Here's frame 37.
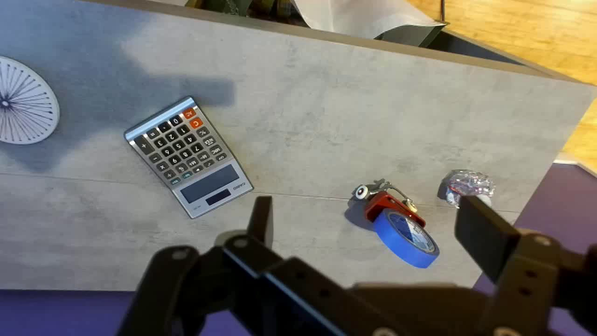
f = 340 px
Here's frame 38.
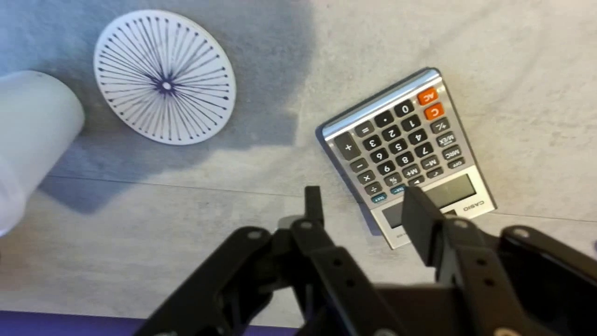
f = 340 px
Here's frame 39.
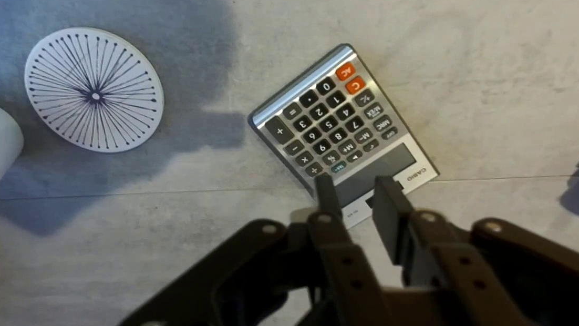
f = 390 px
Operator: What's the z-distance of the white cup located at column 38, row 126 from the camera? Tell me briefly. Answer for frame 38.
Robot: It's 22.4 centimetres away.
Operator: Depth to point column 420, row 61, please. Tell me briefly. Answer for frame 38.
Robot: About 25.9 centimetres.
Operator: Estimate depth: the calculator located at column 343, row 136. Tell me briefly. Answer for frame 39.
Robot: 32.9 centimetres from the camera.
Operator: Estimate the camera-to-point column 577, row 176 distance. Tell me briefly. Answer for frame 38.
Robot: Maybe 31.9 centimetres.
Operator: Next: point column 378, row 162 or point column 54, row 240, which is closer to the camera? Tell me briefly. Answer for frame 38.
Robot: Point column 378, row 162 sits closer.
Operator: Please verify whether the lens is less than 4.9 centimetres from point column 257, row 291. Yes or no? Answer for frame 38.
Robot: No.
